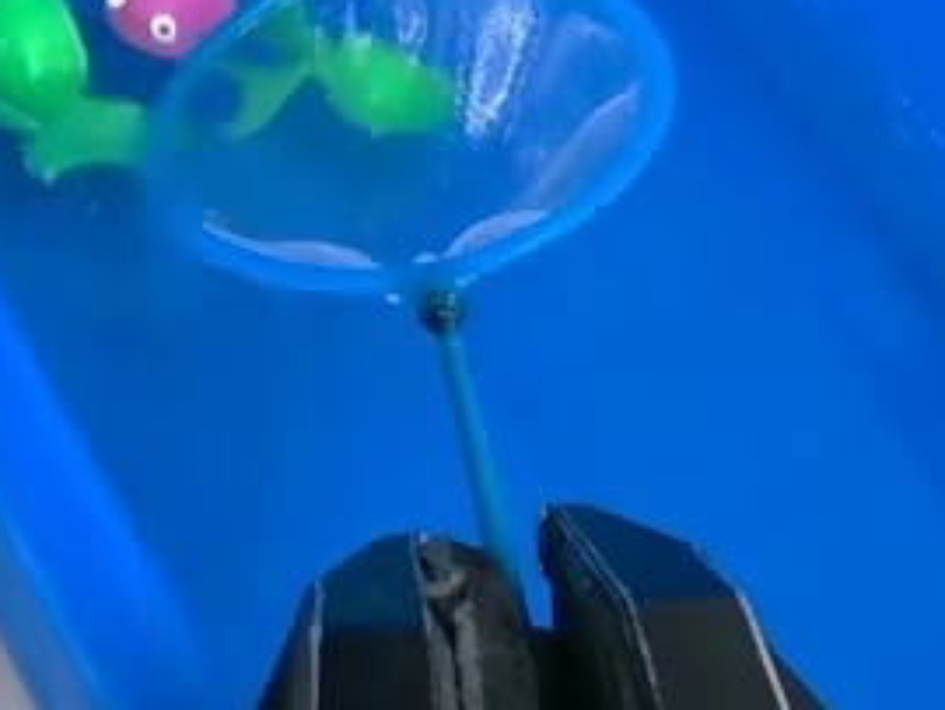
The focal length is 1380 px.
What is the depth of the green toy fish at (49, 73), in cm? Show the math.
Actual size ≈ 1.7 cm
Opposite edges: (0, 123), (81, 42)
Size in pixels = √((81 − 0)² + (123 − 42)²) = 115 px
Distance from the camera = focal length × actual size ÷ size in pixels = 1380 × 1.7 ÷ 115 = 20.4 cm
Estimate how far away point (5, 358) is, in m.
0.115
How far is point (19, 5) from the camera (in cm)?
20.0
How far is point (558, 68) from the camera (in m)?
0.187
